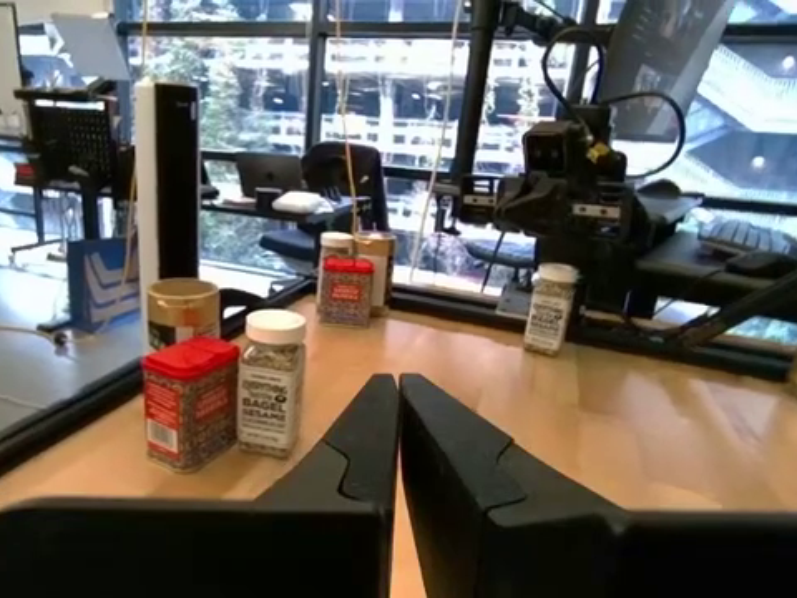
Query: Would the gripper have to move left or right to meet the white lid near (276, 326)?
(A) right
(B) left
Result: (B)
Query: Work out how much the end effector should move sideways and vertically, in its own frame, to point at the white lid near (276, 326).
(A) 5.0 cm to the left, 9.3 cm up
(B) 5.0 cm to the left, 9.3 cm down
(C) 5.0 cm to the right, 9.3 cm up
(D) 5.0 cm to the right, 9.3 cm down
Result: (B)
